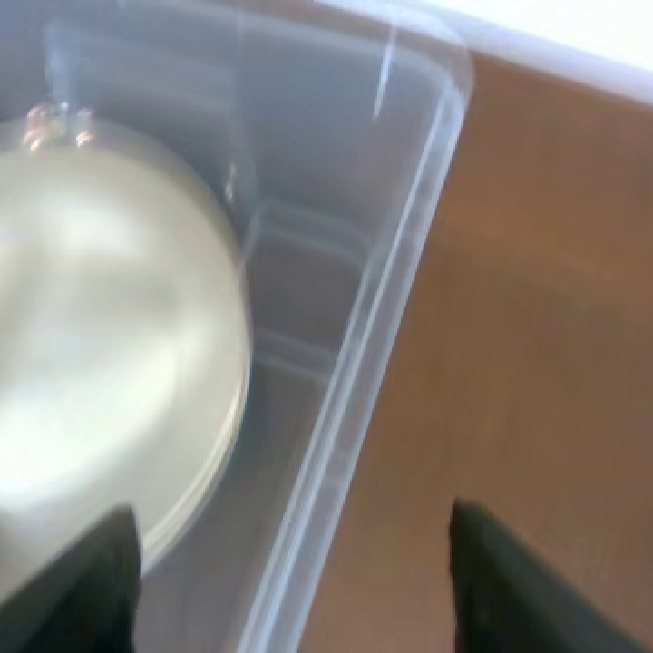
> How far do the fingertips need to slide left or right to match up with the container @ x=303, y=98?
0.8 centimetres to the right
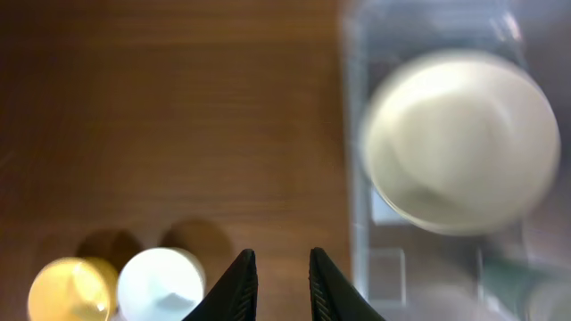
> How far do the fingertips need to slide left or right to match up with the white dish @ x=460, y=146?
21.9 centimetres to the right
